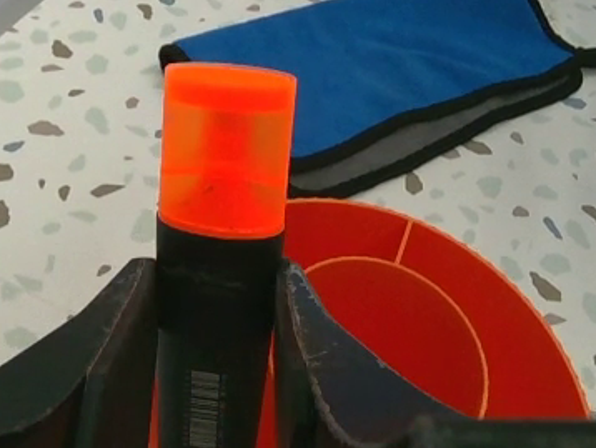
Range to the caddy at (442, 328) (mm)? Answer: 192 mm
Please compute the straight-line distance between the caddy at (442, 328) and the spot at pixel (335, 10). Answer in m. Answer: 0.340 m
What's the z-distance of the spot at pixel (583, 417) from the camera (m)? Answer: 0.205 m
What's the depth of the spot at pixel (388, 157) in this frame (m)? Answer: 0.399 m
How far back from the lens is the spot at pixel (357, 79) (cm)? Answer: 43.5 cm
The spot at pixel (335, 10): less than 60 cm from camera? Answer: yes
